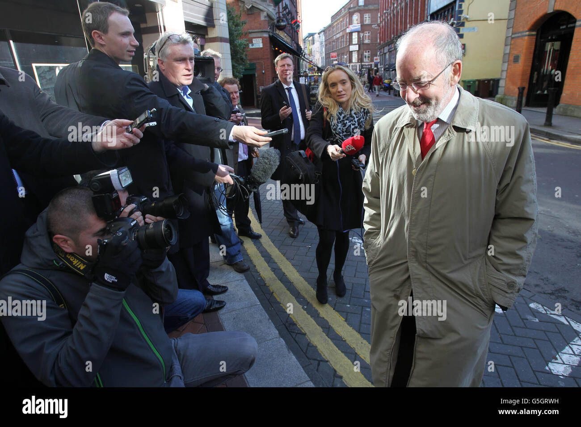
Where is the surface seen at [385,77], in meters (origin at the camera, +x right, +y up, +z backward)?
(14.49, 20.79, -51.41)

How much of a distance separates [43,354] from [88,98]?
5.70 feet

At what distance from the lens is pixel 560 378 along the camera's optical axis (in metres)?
2.41

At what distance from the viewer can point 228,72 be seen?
16750 millimetres

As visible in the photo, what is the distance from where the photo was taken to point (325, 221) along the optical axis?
3225mm

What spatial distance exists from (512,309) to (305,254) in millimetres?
2349

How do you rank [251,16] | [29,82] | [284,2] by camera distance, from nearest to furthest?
[29,82]
[251,16]
[284,2]

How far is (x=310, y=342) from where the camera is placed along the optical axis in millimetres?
2914

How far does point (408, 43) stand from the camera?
64.1 inches

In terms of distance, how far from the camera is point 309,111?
15.5 ft

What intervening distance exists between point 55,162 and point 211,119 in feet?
2.97

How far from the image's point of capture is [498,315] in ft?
10.3

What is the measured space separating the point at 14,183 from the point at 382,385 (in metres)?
2.26

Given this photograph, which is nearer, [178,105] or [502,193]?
[502,193]

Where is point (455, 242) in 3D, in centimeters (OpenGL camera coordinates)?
(80, -14, -162)

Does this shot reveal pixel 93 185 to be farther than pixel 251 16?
No

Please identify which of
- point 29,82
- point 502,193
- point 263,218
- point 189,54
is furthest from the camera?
point 263,218

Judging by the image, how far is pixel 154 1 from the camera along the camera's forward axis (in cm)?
970

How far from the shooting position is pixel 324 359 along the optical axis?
271cm

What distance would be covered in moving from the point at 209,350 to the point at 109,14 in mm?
2388

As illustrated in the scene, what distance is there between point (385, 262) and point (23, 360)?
5.87 feet

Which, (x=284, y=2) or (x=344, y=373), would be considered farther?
(x=284, y=2)

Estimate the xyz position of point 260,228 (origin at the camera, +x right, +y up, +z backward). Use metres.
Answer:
(-0.49, -0.24, -5.50)
